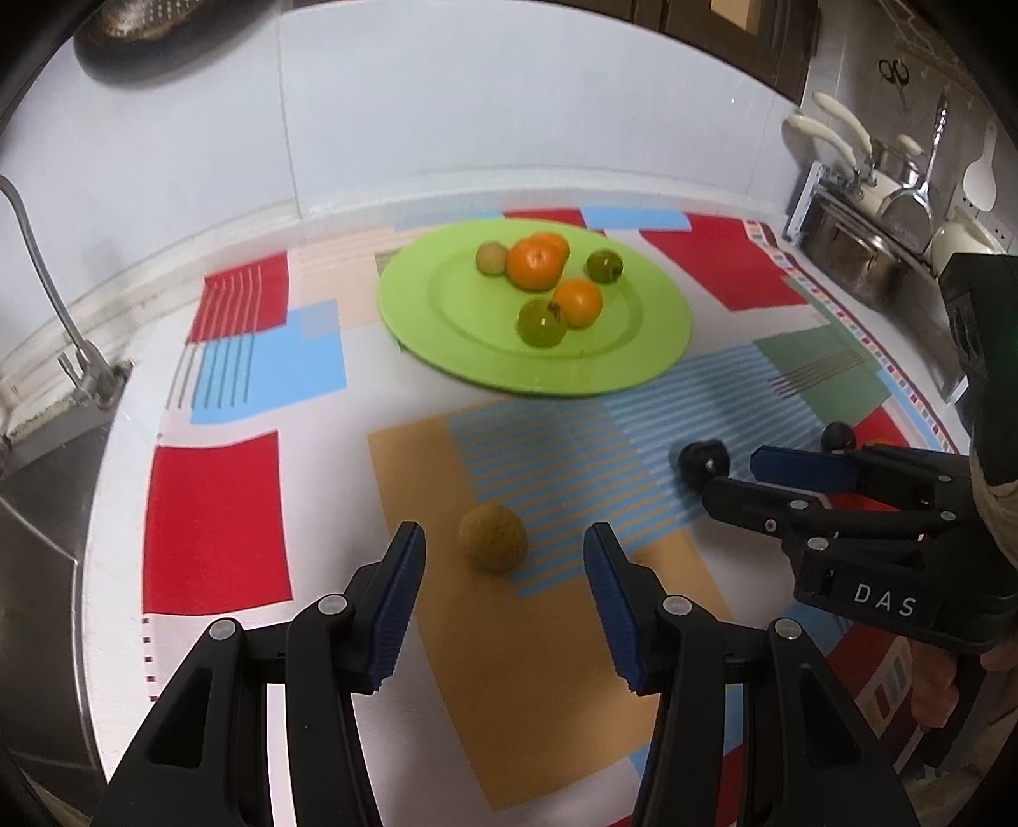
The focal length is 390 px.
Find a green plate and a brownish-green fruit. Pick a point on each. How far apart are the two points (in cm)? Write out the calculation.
Green plate: pixel (450, 314), depth ≈ 24.5 cm
Brownish-green fruit: pixel (493, 535), depth ≈ 14.1 cm
Offset in the image plane ≈ 11.8 cm
Depth offset = 24.5 - 14.1 = 10.4 cm
Distance = sqrt(offset in the image plane^2 + depth offset^2) = sqrt(11.8^2 + 10.4^2) = 15.7 cm
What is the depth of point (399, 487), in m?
0.17
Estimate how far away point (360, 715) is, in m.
0.11
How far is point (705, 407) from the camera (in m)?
0.22
